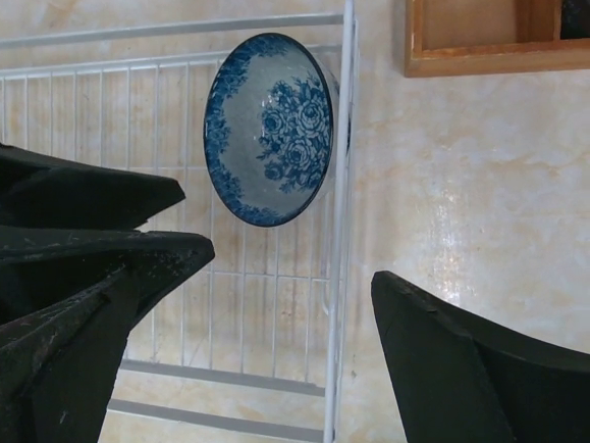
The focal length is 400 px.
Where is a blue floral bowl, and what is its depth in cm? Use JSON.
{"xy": [271, 109], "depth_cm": 28.3}
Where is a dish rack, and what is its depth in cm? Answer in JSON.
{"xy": [267, 331], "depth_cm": 36.7}
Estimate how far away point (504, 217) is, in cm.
31.4
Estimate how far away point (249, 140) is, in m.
0.291
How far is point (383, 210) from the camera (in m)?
0.335
